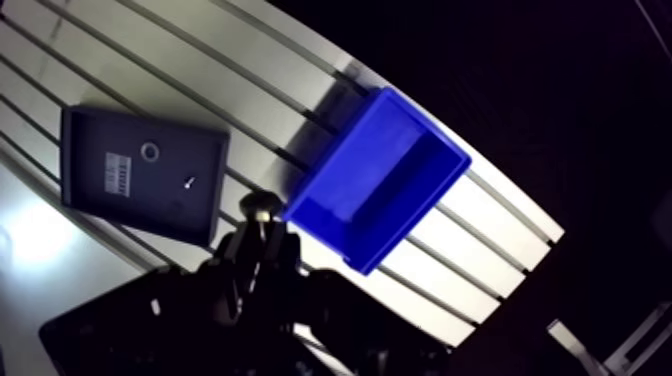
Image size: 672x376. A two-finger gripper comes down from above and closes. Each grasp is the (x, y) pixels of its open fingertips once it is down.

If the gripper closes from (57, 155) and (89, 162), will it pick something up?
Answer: Yes

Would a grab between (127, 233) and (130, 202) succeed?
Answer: Yes

